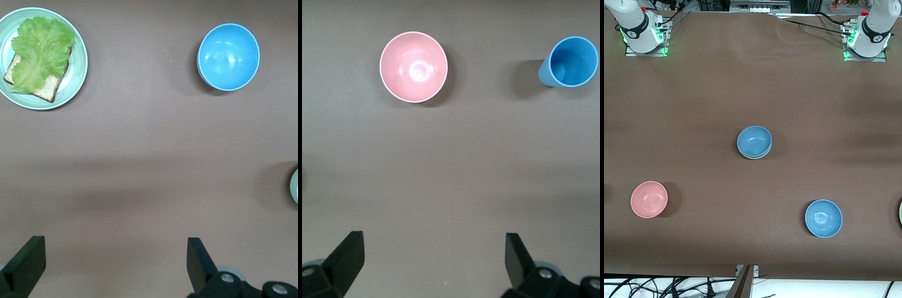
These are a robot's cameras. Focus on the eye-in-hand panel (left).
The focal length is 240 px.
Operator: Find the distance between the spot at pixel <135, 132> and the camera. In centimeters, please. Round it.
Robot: 55 centimeters
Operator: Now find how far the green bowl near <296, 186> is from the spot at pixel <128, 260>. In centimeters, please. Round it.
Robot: 44 centimeters
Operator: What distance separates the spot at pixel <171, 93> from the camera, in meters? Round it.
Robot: 0.55 meters
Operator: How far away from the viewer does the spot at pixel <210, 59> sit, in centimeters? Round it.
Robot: 55 centimeters
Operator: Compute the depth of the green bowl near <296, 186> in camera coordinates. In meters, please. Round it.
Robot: 0.59 meters
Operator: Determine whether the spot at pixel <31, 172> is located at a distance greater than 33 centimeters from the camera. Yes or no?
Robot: yes
